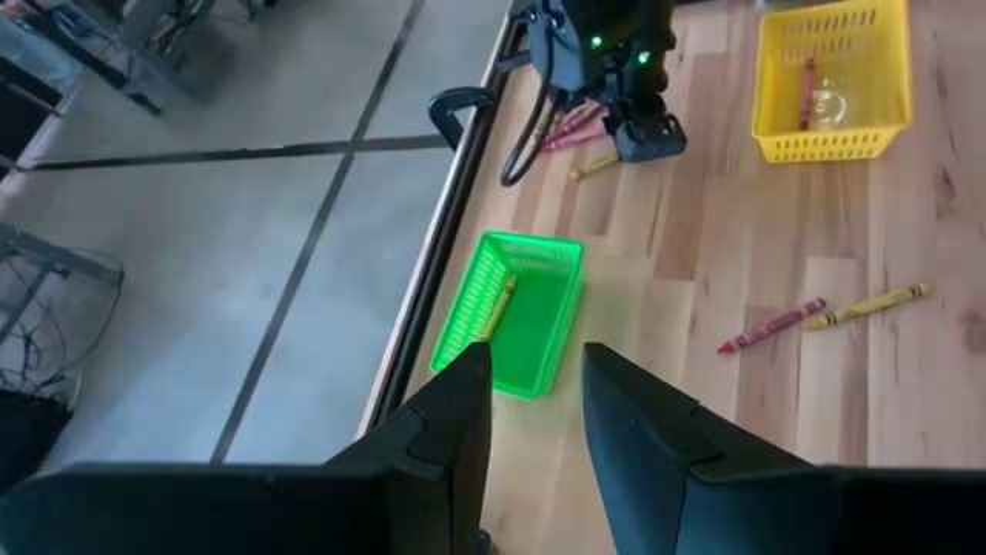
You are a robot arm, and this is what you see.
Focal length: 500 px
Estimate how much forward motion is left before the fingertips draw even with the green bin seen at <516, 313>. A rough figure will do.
38 centimeters along the approach axis.
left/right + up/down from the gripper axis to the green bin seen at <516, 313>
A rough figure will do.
It's 1 centimeter to the right and 15 centimeters down in the gripper's frame.
